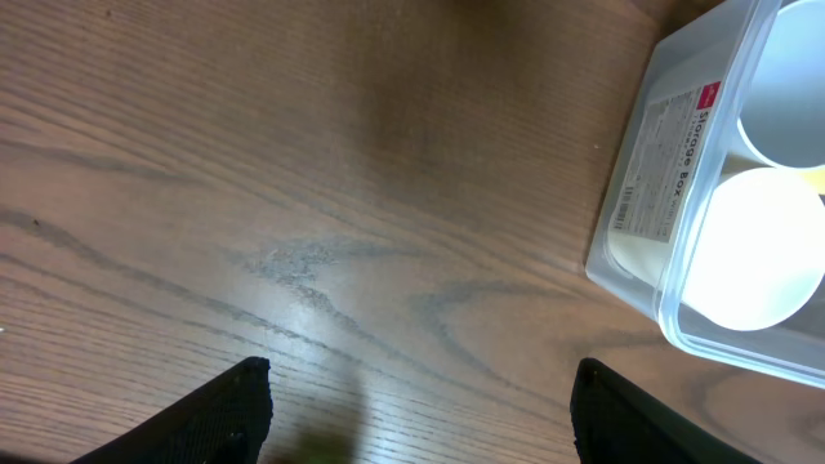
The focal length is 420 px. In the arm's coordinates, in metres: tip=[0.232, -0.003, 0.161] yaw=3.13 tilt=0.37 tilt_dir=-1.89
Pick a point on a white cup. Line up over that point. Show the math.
White cup: pixel (780, 124)
Where the gripper would land: (386, 259)
Gap right in the image ≈ 0.206 m
Gap up in the image ≈ 0.081 m
Image right, in the arm's axes = (cos(yaw), sin(yaw)) = (cos(3.13), sin(3.13)) = (-1.000, 0.012)
Image up, in the arm's axes = (-sin(yaw), cos(yaw)) = (-0.012, -1.000)
Move = gap right · image right + gap up · image up = 0.206 · (-1.000, 0.012) + 0.081 · (-0.012, -1.000) = (-0.207, -0.079) m
Target = tip + move = (0.232, -0.003) + (-0.207, -0.079) = (0.025, -0.082) m
Length of the move = √((-0.207)² + (-0.079)²) = 0.222 m
Lined up before moving (within 0.02 m)? 0.222 ≥ 0.02, so no
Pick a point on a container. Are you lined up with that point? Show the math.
Container: pixel (703, 65)
Where the gripper would land: (386, 259)
Gap right in the image ≈ 0.160 m
Gap up in the image ≈ 0.110 m
Image right, in the arm's axes = (cos(yaw), sin(yaw)) = (cos(3.13), sin(3.13)) = (-1.000, 0.012)
Image up, in the arm's axes = (-sin(yaw), cos(yaw)) = (-0.012, -1.000)
Move = gap right · image right + gap up · image up = 0.160 · (-1.000, 0.012) + 0.110 · (-0.012, -1.000) = (-0.161, -0.108) m
Target = tip + move = (0.232, -0.003) + (-0.161, -0.108) = (0.071, -0.111) m
Length of the move = √((-0.161)² + (-0.108)²) = 0.194 m
Lined up (within 0.02 m)? 0.194 ≥ 0.02, so no
